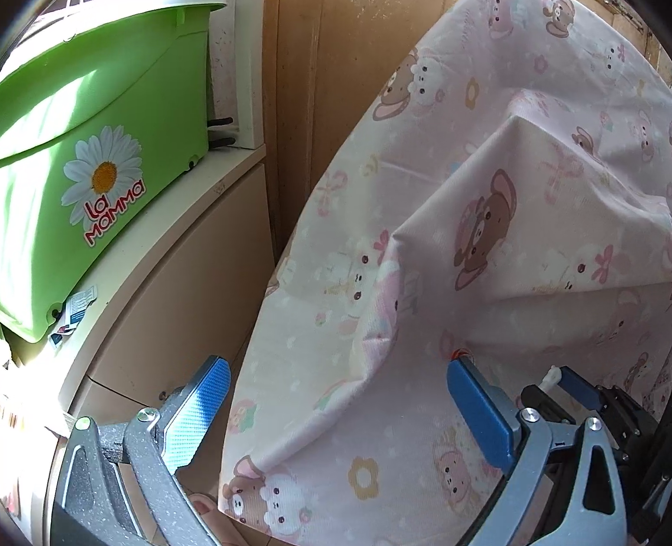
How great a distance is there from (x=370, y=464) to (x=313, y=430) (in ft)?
0.202

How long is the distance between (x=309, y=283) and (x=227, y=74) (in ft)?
1.237

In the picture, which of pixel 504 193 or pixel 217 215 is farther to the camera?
pixel 217 215

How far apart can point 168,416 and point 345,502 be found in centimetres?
15.7

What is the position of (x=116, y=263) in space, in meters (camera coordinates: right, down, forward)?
(-0.252, -0.014, 0.229)

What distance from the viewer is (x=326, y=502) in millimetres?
142

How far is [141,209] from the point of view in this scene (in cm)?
28.5

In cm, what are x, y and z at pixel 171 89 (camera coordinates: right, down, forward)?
(-20.0, -22.6, 22.1)

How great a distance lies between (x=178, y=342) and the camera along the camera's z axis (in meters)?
0.347

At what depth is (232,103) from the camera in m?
0.337

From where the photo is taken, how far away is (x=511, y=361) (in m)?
0.215

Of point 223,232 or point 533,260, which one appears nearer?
point 533,260

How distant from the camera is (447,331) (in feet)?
0.722

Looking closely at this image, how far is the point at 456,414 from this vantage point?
0.191m

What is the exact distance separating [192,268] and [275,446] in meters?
0.282

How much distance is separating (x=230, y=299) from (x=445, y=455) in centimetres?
43.3

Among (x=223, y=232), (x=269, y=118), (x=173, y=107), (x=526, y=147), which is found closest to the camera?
(x=526, y=147)

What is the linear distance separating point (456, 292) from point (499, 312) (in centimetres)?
5.2

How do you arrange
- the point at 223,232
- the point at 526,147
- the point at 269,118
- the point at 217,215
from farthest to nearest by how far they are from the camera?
1. the point at 269,118
2. the point at 223,232
3. the point at 217,215
4. the point at 526,147

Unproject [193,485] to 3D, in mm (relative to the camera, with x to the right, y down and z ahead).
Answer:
(-330, 482, 397)

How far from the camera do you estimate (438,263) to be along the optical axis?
18.4cm

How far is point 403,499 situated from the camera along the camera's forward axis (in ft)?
0.474

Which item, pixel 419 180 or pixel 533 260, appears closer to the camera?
pixel 533 260
